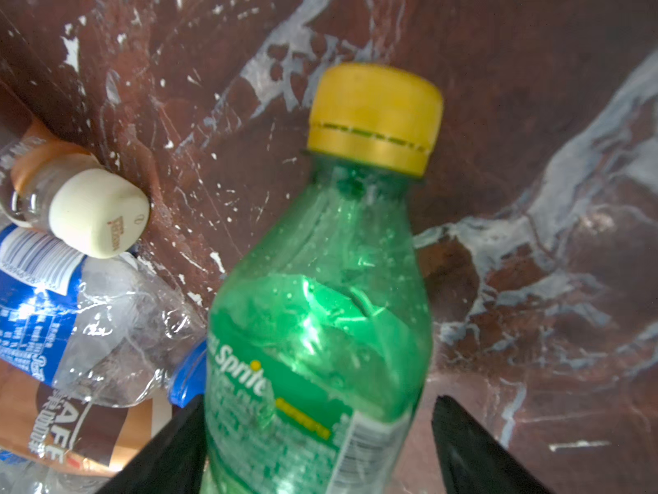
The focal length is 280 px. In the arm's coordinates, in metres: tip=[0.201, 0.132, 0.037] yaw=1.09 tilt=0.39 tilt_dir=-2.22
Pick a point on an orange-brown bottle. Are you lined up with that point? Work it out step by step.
Orange-brown bottle: at (1, 158)
Going straight down, the gripper lands at: (341, 348)
Error right in the image ≈ -0.119 m
Error up in the image ≈ 0.072 m
Image right, in the arm's axes = (cos(yaw), sin(yaw)) = (cos(1.09), sin(1.09)) = (0.462, 0.887)
Image up, in the arm's axes = (-sin(yaw), cos(yaw)) = (-0.887, 0.462)
Move = error right × image right + error up × image up = -0.119 × (0.462, 0.887) + 0.072 × (-0.887, 0.462) = (-0.119, -0.072) m
Target = tip + move = (0.201, 0.132) + (-0.119, -0.072) = (0.082, 0.060) m
Length of the move = √((-0.119)² + (-0.072)²) = 0.139 m
Lined up (within 0.02 m)? 0.139 ≥ 0.02, so no
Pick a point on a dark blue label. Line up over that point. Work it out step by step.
Dark blue label: at (20, 325)
Going straight down, the gripper lands at: (341, 348)
Error right in the image ≈ -0.129 m
Error up in the image ≈ 0.009 m
Image right, in the arm's axes = (cos(yaw), sin(yaw)) = (cos(1.09), sin(1.09)) = (0.462, 0.887)
Image up, in the arm's axes = (-sin(yaw), cos(yaw)) = (-0.887, 0.462)
Move = error right × image right + error up × image up = -0.129 × (0.462, 0.887) + 0.009 × (-0.887, 0.462) = (-0.068, -0.110) m
Target = tip + move = (0.201, 0.132) + (-0.068, -0.110) = (0.133, 0.022) m
Length of the move = √((-0.068)² + (-0.110)²) = 0.129 m
Lined up already (within 0.02 m)? 0.129 ≥ 0.02, so no
